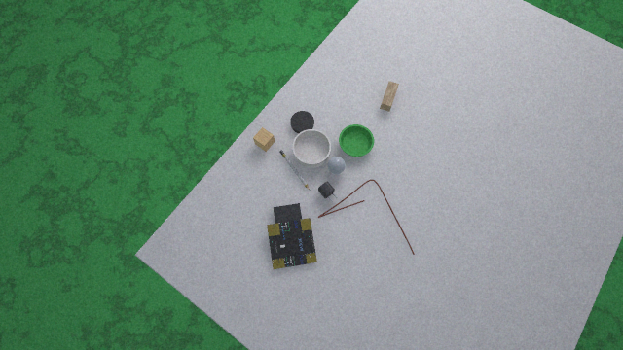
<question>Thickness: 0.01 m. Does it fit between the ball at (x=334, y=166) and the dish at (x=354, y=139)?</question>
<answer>Yes</answer>
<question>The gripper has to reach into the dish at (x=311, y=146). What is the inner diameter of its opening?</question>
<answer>0.08 m</answer>
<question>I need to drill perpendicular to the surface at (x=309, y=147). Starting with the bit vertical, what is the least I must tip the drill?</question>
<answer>0 degrees</answer>
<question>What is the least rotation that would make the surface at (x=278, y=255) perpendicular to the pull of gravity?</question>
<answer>10 degrees</answer>
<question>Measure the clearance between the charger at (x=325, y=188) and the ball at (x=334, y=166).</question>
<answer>0.02 m</answer>
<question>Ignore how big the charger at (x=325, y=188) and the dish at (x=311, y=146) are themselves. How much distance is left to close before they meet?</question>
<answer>0.04 m</answer>
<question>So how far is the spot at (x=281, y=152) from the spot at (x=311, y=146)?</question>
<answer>0.07 m</answer>
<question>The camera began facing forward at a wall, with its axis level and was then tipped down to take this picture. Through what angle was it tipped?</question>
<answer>69 degrees</answer>
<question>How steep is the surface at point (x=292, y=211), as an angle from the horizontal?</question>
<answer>0 degrees</answer>
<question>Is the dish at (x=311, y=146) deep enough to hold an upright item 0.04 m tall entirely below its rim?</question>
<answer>No</answer>
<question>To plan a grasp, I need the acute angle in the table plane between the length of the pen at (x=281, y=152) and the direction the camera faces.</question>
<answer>35 degrees</answer>
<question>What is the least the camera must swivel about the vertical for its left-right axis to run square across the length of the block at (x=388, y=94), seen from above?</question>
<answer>20 degrees</answer>
